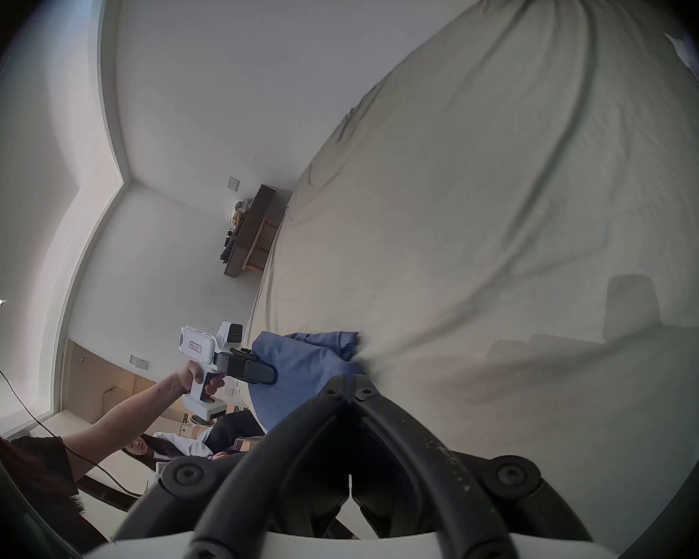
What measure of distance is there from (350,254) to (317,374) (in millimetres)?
253

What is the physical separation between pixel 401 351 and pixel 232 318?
2.39m

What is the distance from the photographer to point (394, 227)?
1.245 feet

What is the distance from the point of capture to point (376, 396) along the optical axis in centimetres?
8.6

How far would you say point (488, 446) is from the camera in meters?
0.14

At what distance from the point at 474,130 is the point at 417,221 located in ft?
0.59

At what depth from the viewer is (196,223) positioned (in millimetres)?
2217

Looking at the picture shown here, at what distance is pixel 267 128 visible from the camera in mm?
1282

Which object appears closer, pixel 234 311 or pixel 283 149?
pixel 283 149

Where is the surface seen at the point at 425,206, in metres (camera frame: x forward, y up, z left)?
(0.328, 0.110, -0.115)

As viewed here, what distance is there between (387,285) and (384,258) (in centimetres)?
5.4

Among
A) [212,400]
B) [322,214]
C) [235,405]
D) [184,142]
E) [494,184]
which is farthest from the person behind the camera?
[235,405]

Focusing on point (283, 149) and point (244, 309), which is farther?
point (244, 309)

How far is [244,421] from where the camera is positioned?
1.29m

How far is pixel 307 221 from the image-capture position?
0.89 metres

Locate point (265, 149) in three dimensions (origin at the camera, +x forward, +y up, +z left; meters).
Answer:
(1.444, 0.934, 0.606)

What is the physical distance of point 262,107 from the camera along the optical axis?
112.2 cm

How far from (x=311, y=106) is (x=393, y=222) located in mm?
1196

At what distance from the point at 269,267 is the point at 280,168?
2.852 ft

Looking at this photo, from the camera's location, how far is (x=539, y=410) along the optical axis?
122 mm

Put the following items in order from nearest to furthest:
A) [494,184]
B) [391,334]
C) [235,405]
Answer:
[494,184]
[391,334]
[235,405]

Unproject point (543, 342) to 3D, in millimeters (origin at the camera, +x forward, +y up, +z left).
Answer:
(141, -52, -156)

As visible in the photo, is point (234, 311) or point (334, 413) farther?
point (234, 311)
